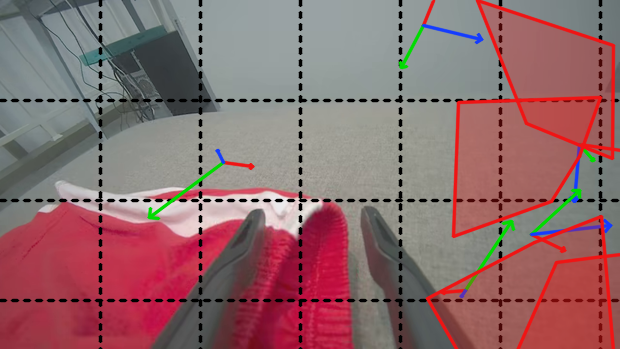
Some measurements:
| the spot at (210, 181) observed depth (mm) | 236 |
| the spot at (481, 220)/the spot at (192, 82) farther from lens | spot at (192, 82) |
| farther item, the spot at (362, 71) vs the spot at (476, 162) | spot at (362, 71) |
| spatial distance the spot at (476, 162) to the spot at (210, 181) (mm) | 227 |
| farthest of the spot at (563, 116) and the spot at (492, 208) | spot at (563, 116) |
